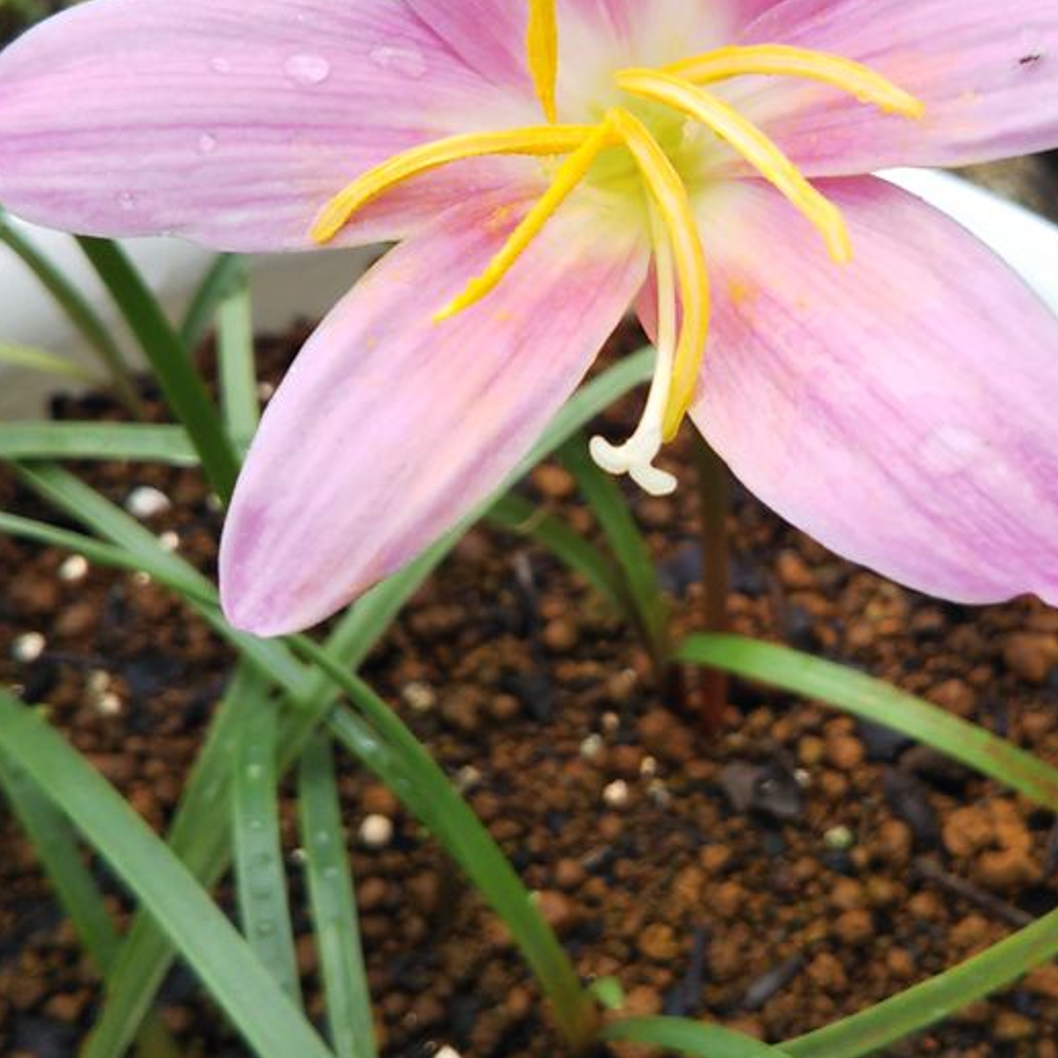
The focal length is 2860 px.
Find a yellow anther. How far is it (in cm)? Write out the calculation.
Pixel: (683, 263)
Edges: (632, 113), (675, 431)
Size in pixels = √((675 − 632)² + (431 − 113)²) = 321 px
True size ≈ 2.0 cm
Distance = focal length × true size / size in pixels = 2860 × 2.0 / 321 = 17.8 cm
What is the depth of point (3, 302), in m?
0.27
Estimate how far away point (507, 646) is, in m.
0.27
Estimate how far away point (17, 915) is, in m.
0.26
